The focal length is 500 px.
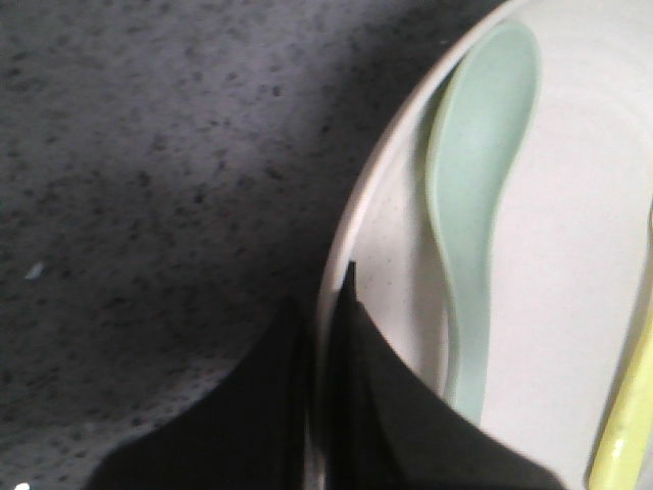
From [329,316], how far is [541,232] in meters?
0.102

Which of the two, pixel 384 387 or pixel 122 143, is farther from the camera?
pixel 122 143

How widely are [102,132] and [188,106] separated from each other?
2.3 cm

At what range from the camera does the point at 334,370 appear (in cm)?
11.1

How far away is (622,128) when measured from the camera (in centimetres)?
19.0

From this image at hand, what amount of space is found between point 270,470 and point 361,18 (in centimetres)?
14.4

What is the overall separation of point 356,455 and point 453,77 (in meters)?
0.111

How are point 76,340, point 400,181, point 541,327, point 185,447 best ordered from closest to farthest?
point 185,447
point 76,340
point 400,181
point 541,327

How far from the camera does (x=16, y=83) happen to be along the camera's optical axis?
0.391 feet

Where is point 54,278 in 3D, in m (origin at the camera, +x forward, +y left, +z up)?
(0.126, 0.068, -0.014)

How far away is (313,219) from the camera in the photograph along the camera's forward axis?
0.528 feet

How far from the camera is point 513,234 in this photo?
0.593ft

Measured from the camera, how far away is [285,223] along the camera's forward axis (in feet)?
0.511

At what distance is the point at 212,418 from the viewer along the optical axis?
71mm

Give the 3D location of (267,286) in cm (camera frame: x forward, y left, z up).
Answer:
(15.5, 1.8, -2.0)

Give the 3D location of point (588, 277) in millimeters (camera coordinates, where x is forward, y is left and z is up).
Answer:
(201, -104, -22)

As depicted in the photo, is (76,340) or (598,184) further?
(598,184)

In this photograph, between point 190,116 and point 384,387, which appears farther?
point 190,116

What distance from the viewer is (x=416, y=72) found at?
0.177m

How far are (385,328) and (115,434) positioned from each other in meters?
0.082

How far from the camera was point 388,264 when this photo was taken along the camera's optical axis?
0.508 feet

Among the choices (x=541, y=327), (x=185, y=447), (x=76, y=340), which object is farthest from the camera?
(x=541, y=327)

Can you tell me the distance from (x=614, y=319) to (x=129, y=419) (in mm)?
194
